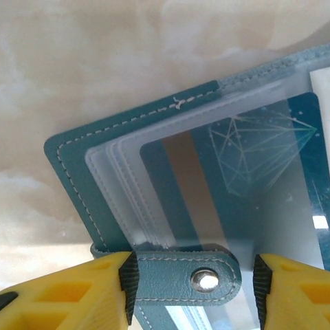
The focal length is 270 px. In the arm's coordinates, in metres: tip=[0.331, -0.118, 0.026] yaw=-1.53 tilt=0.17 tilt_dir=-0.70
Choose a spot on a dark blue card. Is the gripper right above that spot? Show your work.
Dark blue card: pixel (254, 179)
Going straight down, the gripper lands at: (196, 265)
Error right in the image ≈ 0.018 m
Error up in the image ≈ 0.032 m
Image right, in the arm's axes = (cos(yaw), sin(yaw)) = (cos(-1.53), sin(-1.53)) = (0.041, -0.999)
Image up, in the arm's axes = (-sin(yaw), cos(yaw)) = (0.999, 0.041)
Move = error right × image right + error up × image up = 0.018 × (0.041, -0.999) + 0.032 × (0.999, 0.041) = (0.033, -0.017) m
New position = tip + move = (0.331, -0.118) + (0.033, -0.017) = (0.364, -0.135) m
Distance to move = √(0.033² + (-0.017)²) = 0.037 m
Lined up (within 0.02 m)? 0.037 ≥ 0.02, so no
